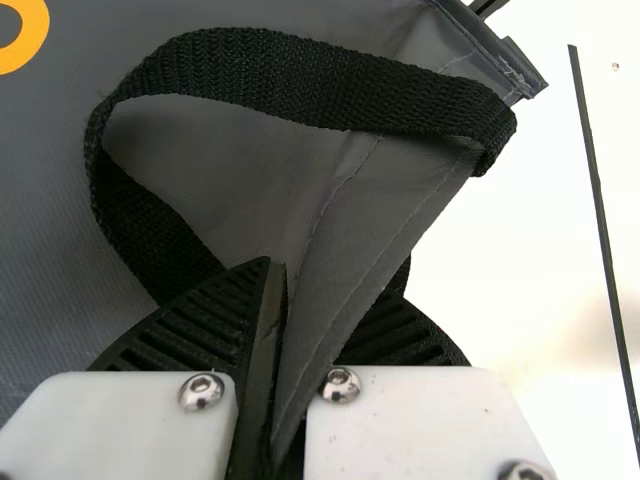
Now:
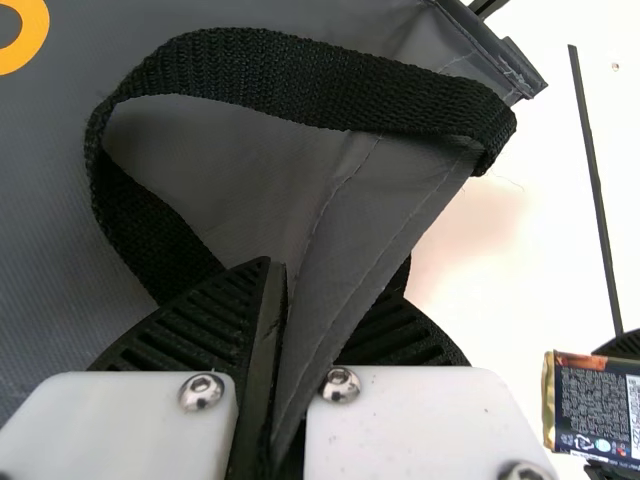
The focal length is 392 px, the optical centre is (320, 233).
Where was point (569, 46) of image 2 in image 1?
[569, 46]
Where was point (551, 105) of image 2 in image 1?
[551, 106]
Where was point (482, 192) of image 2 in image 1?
[482, 193]
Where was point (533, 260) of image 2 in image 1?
[532, 260]
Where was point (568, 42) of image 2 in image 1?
[568, 42]
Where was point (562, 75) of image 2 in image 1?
[562, 75]
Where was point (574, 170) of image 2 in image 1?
[574, 170]
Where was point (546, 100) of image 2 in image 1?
[546, 100]
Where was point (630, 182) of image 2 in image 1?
[630, 182]
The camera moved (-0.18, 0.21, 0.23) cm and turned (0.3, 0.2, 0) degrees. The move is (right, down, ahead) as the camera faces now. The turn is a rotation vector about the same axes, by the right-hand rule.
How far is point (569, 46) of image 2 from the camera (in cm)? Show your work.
In image 1: (569, 46)
Lens distortion: small
Corrected for the turn = (569, 46) rotated by (-0.3, -0.2, 0) degrees = (566, 49)
Parallax in x = 566 - 569 = -3 px, too small to triangulate
Estimated depth ≈ 51.0 cm
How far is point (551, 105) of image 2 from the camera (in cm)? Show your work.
In image 1: (551, 106)
Lens distortion: small
Corrected for the turn = (551, 106) rotated by (-0.3, -0.2, 0) degrees = (549, 109)
Parallax in y = 109 - 105 = 4 px, too small to triangulate
Estimated depth ≈ 48.3 cm
